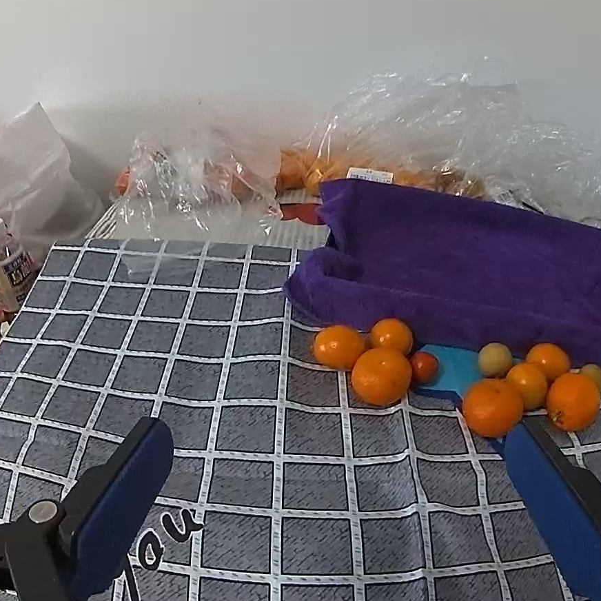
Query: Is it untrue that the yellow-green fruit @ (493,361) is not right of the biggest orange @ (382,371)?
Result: yes
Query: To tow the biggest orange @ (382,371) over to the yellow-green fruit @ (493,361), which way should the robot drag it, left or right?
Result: right
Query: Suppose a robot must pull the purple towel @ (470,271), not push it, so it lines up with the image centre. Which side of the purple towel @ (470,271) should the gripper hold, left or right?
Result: left
